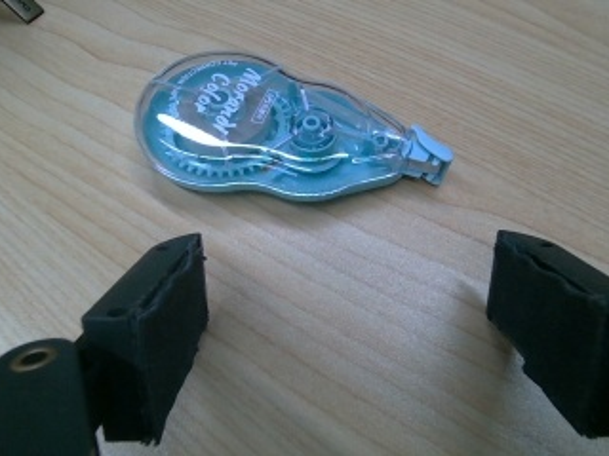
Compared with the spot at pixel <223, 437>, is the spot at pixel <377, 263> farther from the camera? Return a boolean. True
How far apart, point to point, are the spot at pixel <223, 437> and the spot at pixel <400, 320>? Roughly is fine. 5cm.
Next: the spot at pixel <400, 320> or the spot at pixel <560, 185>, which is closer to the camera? The spot at pixel <400, 320>.
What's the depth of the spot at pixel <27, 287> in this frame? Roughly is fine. 11cm.
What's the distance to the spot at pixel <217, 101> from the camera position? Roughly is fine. 12cm.
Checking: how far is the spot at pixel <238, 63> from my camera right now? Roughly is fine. 13cm.
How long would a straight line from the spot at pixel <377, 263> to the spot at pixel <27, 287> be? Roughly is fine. 9cm.
